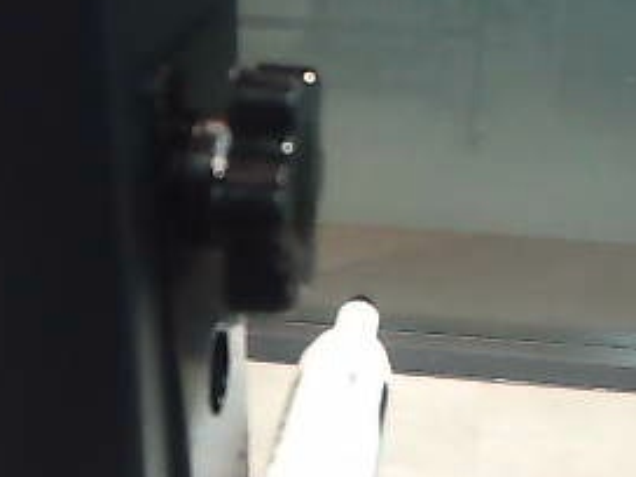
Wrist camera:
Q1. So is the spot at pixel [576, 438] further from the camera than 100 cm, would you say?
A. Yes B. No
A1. A

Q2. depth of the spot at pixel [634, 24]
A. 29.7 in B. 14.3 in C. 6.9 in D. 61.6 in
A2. D

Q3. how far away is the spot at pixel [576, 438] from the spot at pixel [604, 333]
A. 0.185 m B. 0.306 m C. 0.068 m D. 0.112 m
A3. A

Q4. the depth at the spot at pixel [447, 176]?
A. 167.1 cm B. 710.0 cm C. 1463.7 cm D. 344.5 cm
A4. A

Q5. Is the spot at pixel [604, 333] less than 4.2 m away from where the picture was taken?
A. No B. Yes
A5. B

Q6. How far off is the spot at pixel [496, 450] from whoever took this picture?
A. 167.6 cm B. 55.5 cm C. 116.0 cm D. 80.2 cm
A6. A

